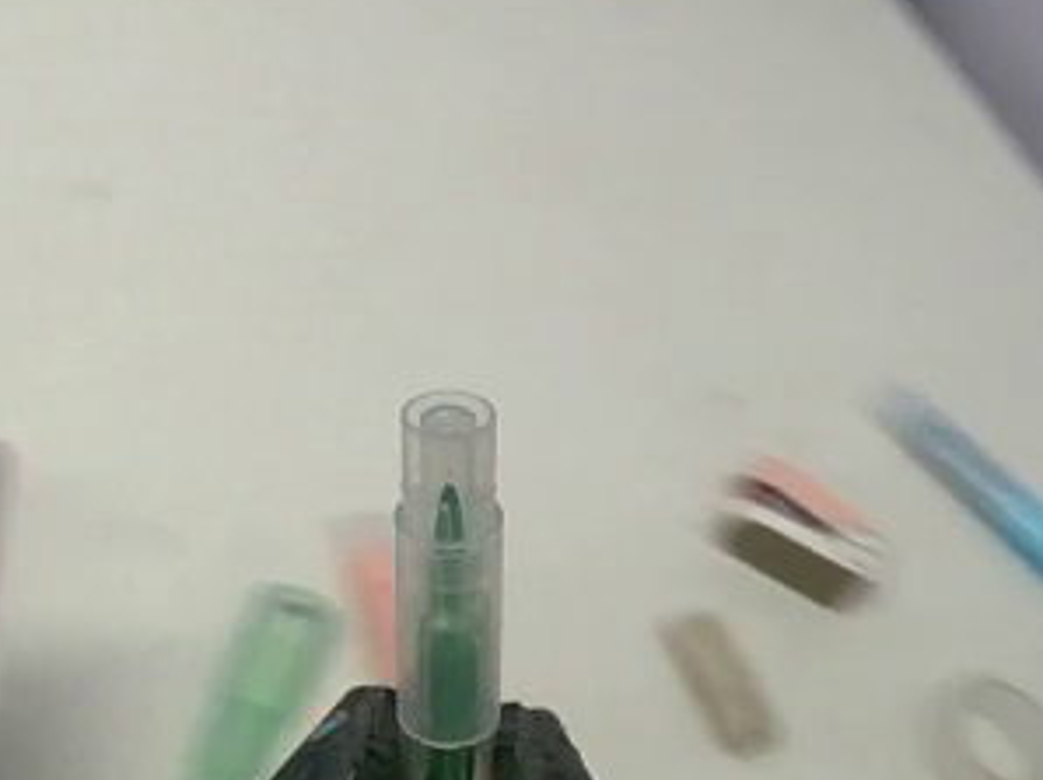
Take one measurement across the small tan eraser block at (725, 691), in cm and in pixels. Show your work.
True span ~ 5.7 cm
Edges: (685, 618), (759, 753)
Span in pixels = sqrt((759 - 685)**2 + (753 - 618)**2) = 154 px
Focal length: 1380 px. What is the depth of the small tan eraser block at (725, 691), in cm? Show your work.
Distance = focal length * true span / span in pixels = 1380 * 5.7 / 154 = 51.1 cm
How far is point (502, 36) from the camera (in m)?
0.699
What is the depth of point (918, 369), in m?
0.651
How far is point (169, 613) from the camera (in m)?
0.464
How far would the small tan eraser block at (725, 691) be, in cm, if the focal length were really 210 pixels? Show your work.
Distance = focal length * true span / span in pixels = 210 * 5.7 / 154 = 7.8 cm
